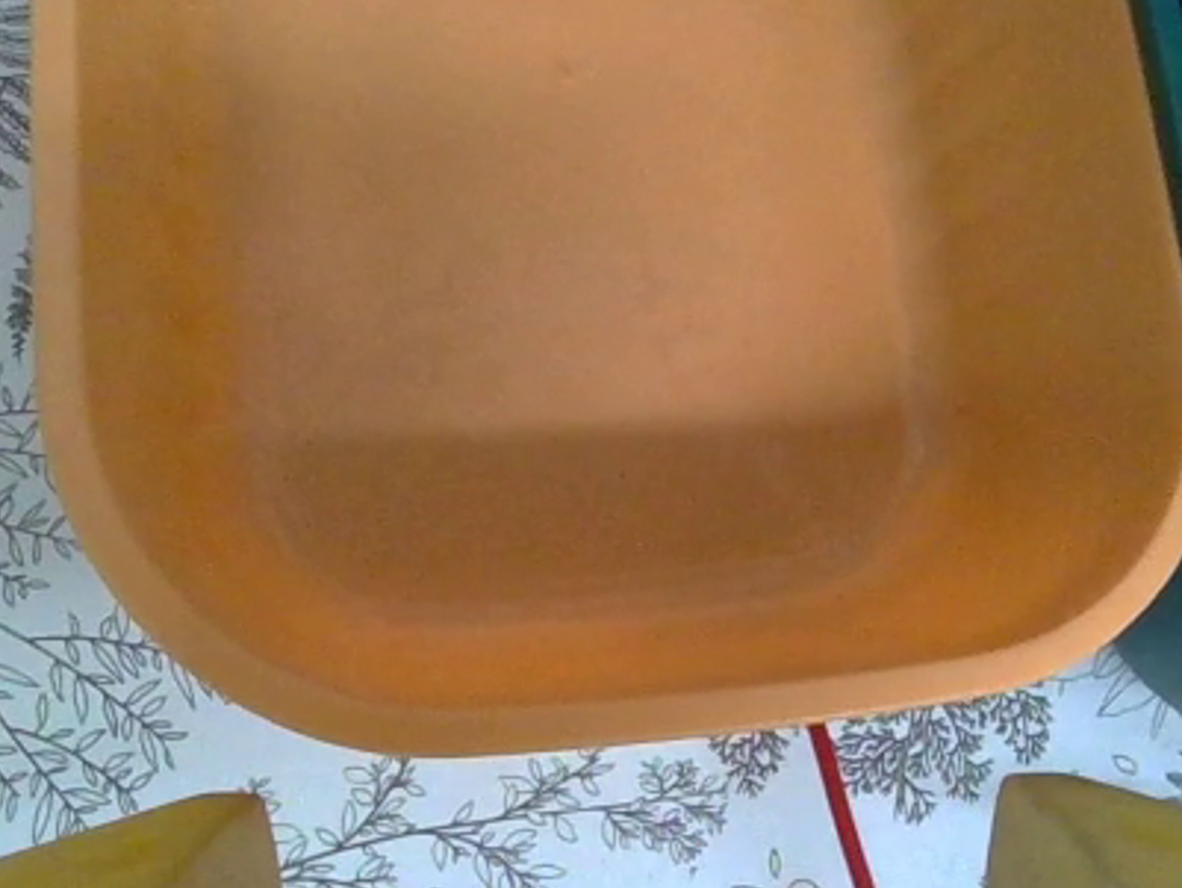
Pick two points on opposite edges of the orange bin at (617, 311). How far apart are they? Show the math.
Real size ≈ 15.7 cm
Edge pixels: (39, 233), (1171, 233)
Apparent size = 1171 - 39 = 1132 px
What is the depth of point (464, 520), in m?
0.20
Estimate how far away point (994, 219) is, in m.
0.21
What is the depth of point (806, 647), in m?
0.18
